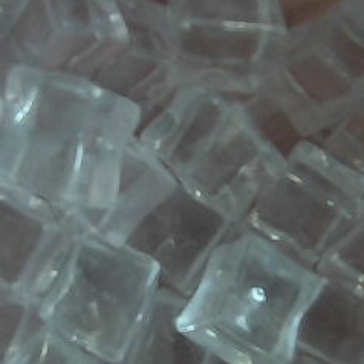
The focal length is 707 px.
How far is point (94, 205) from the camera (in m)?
0.151
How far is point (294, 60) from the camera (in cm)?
15.9
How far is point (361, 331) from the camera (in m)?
0.165
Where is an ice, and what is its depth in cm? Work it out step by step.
Pixel: (61, 136)
Edge pixels: (0, 130), (123, 165)
Span in pixels = sqrt((123 - 0)^2 + (165 - 130)^2) = 128 px
Real span: about 2.6 cm
Distance from the camera = focal length * real span / span in pixels = 707 * 2.6 / 128 = 14.4 cm
